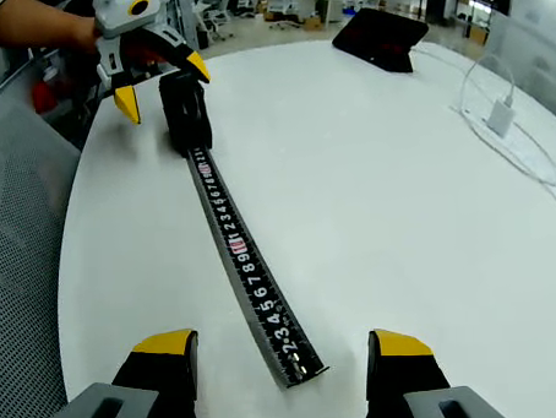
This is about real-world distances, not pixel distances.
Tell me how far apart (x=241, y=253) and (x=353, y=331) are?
94 millimetres

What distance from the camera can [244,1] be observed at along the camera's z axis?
13.082 feet

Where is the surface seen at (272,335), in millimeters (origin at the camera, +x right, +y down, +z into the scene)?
(-4, 75, 141)

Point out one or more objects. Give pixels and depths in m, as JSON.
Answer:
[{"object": "blade", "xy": [245, 261], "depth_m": 0.178}]

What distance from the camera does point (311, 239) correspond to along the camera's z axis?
19.6cm

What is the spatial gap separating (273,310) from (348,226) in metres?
0.092

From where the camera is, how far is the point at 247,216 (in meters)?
0.213

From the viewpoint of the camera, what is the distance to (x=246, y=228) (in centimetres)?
19.8

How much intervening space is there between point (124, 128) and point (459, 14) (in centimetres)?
640.5

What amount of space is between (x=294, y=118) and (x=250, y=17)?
5.392 meters

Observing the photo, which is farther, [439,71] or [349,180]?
[439,71]

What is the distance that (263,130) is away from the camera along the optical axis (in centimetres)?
29.3

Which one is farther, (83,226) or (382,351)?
(83,226)

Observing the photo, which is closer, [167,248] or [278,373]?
[278,373]

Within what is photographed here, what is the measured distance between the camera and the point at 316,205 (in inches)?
8.55

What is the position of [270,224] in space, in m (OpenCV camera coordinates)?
(-0.006, 0.013, 0.207)

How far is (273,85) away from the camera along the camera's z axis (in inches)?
14.94

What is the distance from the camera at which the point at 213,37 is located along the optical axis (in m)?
3.250
